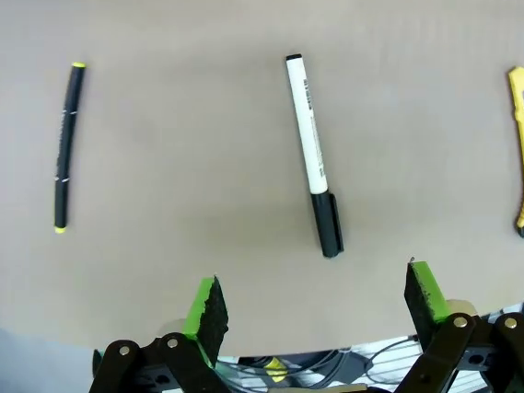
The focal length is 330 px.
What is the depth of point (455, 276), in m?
0.25
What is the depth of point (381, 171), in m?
0.22
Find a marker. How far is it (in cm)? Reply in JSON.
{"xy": [324, 200], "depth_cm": 21.7}
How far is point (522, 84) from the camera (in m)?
0.20
